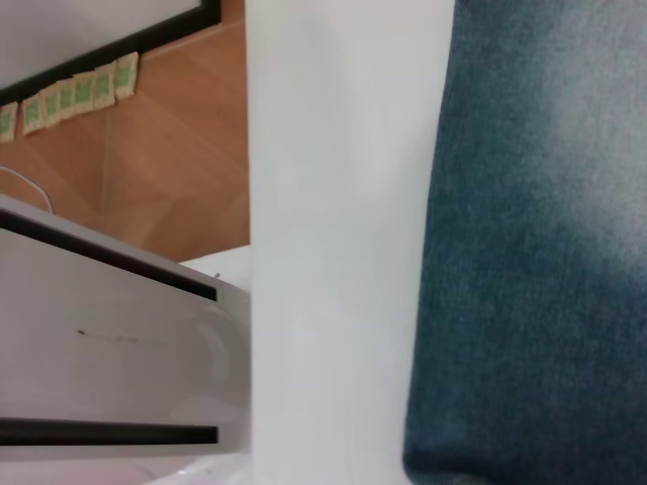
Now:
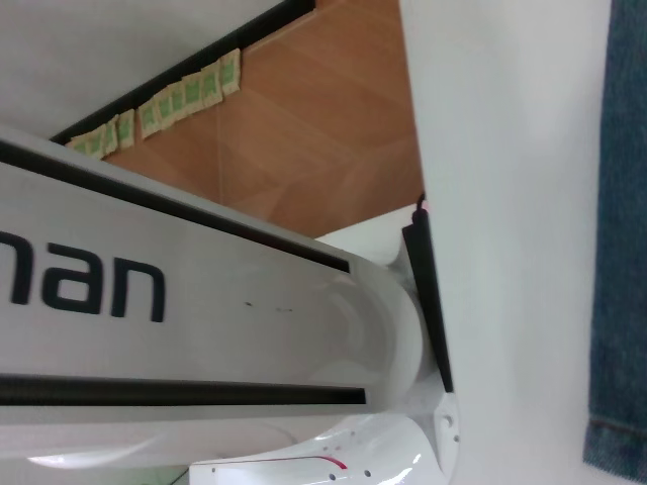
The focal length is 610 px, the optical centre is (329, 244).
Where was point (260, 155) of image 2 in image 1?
[150, 165]
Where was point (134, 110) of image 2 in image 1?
[18, 104]
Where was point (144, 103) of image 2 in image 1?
[29, 97]
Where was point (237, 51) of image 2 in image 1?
[135, 54]
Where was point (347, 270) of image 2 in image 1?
[214, 298]
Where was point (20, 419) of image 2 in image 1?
out of view
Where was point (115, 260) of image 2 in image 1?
out of view
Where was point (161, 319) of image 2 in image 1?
out of view
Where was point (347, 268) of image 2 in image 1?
[214, 296]
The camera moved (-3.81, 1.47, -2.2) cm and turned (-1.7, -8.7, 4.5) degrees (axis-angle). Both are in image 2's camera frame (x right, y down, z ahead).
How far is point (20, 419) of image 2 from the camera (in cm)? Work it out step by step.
In image 1: out of view, so can't triangulate
Depth by eye: about 34.5 cm
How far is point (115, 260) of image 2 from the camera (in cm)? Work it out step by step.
In image 1: out of view, so can't triangulate
Depth by eye: about 41.4 cm
